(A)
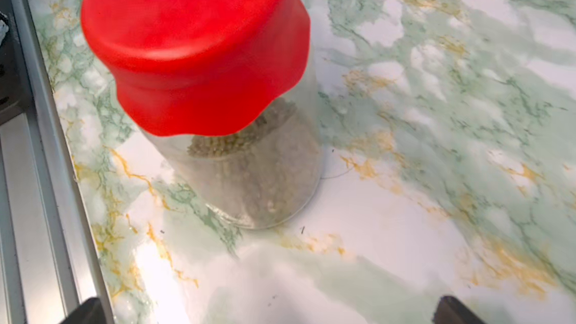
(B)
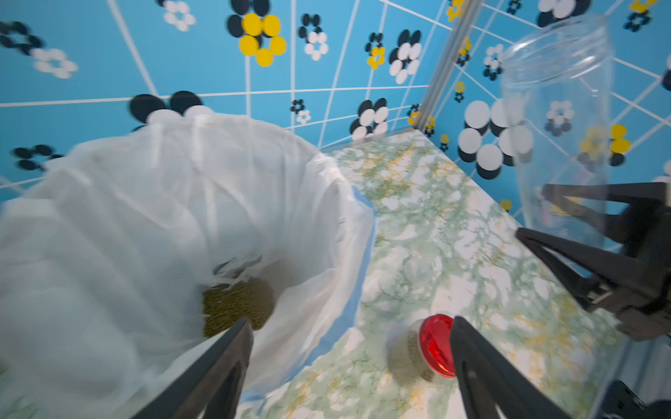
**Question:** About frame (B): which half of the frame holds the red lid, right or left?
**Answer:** right

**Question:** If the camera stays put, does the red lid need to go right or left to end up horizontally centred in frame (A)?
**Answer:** right

